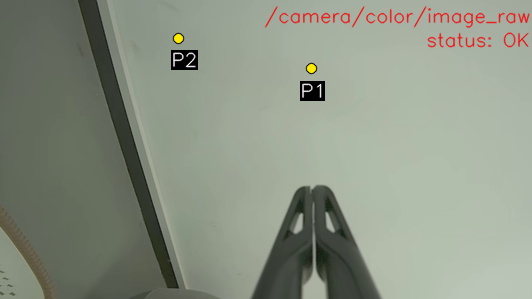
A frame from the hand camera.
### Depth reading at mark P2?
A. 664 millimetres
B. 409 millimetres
A.

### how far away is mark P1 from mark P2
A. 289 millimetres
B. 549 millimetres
A.

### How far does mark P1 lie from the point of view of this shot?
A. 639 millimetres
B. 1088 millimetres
A.

